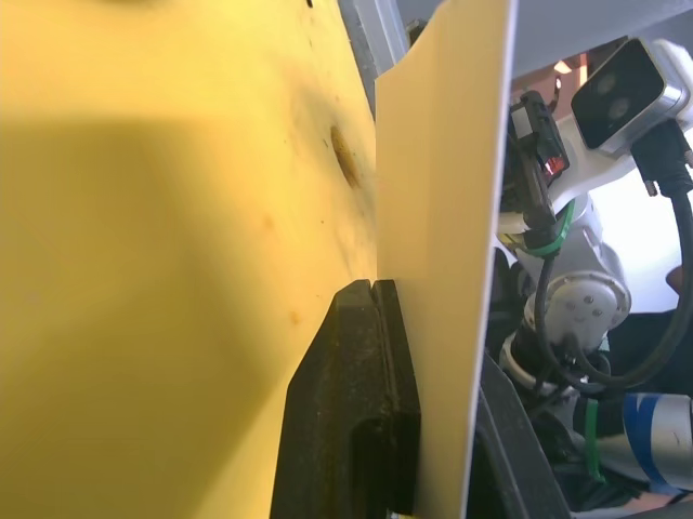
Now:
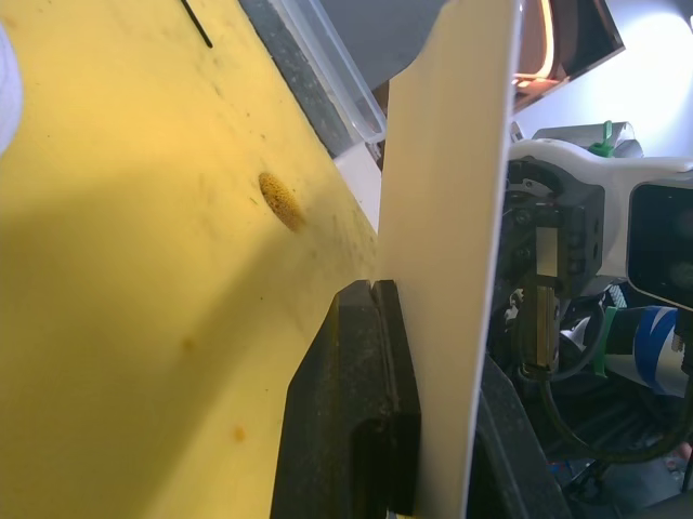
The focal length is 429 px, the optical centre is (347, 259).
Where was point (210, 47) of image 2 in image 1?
[310, 6]
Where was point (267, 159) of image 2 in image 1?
[338, 118]
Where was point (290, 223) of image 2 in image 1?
[348, 179]
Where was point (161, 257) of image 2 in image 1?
[261, 147]
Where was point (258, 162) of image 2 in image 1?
[331, 117]
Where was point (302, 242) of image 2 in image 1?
[355, 199]
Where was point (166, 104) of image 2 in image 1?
[276, 33]
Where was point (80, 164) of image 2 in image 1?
[217, 43]
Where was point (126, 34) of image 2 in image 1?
out of view
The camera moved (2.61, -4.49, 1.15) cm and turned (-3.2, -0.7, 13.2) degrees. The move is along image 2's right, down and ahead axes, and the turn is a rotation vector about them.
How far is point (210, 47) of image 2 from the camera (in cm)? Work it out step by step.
Match in image 1: (310, 6)
Lens distortion: small
Corrected for the turn = (310, 6) rotated by (3.2, 0.7, -13.2) degrees = (253, -11)
Disparity in y = -11 - 47 = -58 px
Pixels from centre = -11 - 259 = -270 px
Depth = (focal length * move down - pixels from centre * move ahead) / disparity = (429 * (-4.49) - (-270) * 1.15) / (-58) = (-1926.21 - (-310.5)) / (-58) = -1615.71 / (-58) = 27.9 cm
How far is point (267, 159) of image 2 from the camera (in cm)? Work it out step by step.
Match in image 1: (338, 118)
Lens distortion: small
Corrected for the turn = (338, 118) rotated by (3.2, 0.7, -13.2) degrees = (308, 97)
Disparity in y = 97 - 159 = -62 px
Pixels from centre = 97 - 259 = -162 px
Depth = (focal length * move down - pixels from centre * move ahead) / disparity = (429 * (-4.49) - (-162) * 1.15) / (-62) = (-1926.21 - (-186.3)) / (-62) = -1739.91 / (-62) = 28.1 cm
